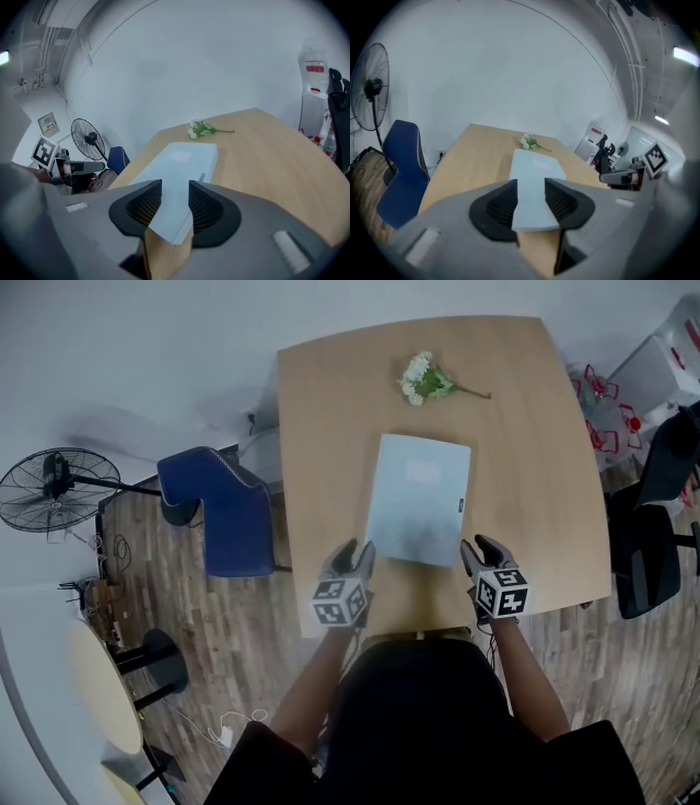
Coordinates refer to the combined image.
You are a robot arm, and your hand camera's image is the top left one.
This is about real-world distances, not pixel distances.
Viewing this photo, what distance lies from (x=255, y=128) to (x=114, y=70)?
1.393 m

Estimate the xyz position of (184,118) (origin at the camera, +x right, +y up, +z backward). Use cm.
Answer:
(9.6, 20.4, -81.8)

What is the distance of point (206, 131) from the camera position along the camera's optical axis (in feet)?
1.633

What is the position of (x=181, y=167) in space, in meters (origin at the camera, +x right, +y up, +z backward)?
(0.020, -0.094, -0.289)

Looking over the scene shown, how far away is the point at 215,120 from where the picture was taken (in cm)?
64.1

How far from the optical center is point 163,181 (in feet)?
0.859

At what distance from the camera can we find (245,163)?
25.4 cm

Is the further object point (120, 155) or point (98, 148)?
point (98, 148)

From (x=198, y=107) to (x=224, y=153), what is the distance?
51.4 cm

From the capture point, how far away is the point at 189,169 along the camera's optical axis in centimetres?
27.1

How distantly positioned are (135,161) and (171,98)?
60.8cm

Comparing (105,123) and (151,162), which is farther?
(105,123)

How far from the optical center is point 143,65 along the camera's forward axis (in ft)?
2.139

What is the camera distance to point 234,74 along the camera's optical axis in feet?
1.685

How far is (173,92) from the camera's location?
2.363 ft

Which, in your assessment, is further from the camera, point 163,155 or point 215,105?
point 215,105

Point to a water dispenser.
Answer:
(313, 92)

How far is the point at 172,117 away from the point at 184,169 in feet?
2.136
